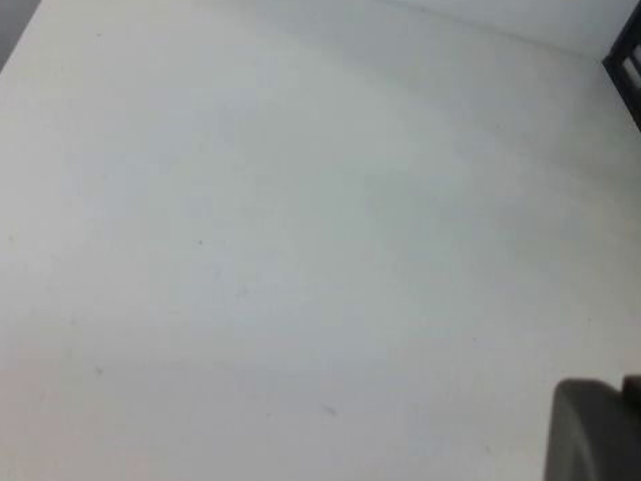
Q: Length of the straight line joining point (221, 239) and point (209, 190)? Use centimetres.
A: 3.0 centimetres
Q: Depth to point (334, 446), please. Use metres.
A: 0.267 metres
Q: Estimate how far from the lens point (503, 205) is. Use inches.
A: 16.3 inches
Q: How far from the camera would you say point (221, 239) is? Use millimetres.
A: 324 millimetres
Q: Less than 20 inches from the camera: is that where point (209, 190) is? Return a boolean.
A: True
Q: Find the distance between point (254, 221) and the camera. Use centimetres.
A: 34.0 centimetres
